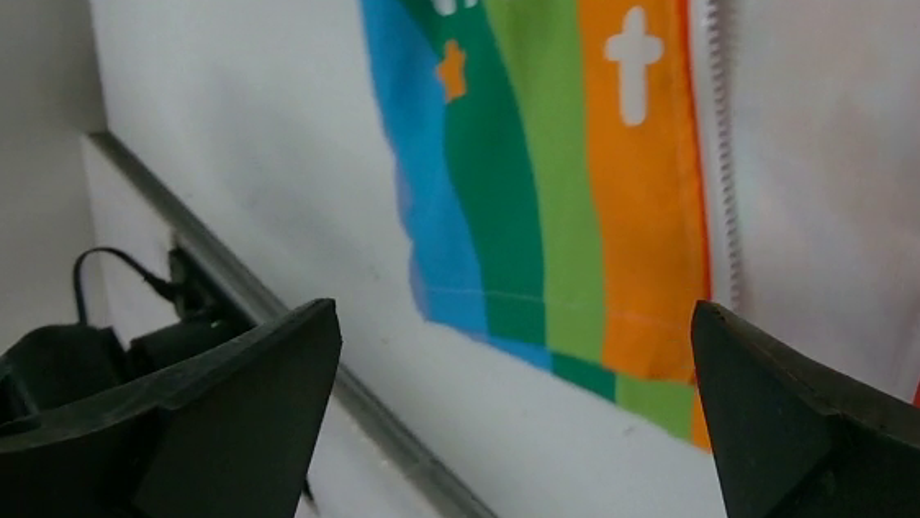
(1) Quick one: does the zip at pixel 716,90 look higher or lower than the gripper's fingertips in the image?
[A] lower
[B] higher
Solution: [B]
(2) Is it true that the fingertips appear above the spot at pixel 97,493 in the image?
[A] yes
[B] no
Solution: [A]
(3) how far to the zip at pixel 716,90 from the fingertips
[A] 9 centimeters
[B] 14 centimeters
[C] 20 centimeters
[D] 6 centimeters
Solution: [A]
